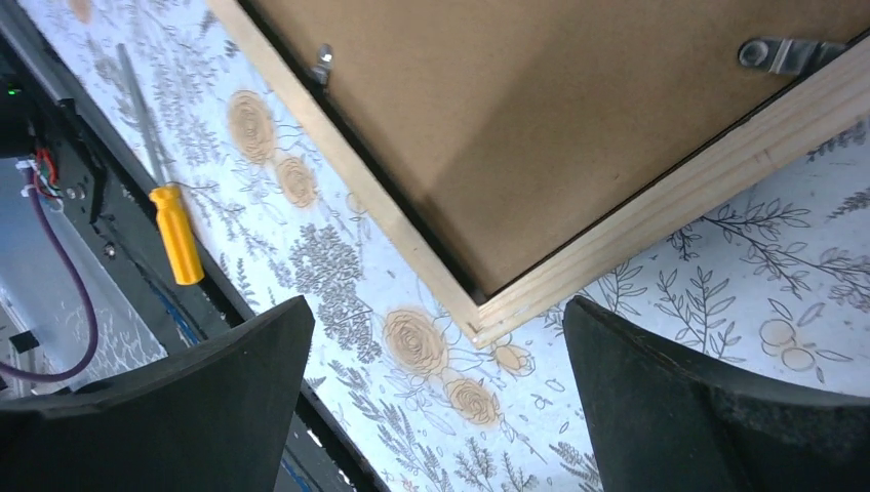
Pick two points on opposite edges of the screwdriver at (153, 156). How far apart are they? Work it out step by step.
Real span ≈ 16.2 cm
Endpoints: (120, 44), (191, 284)
Apparent span = √((191 - 120)² + (284 - 44)²) = 250 px
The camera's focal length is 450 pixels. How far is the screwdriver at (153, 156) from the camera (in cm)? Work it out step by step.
Depth = focal length · real span / apparent span = 450 · 16.2 / 250 = 29.2 cm
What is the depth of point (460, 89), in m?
0.159
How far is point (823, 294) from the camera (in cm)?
13.1
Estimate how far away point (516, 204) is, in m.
0.162
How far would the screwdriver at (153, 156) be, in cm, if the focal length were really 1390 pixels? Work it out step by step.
Depth = focal length · real span / apparent span = 1390 · 16.2 / 250 = 90.1 cm
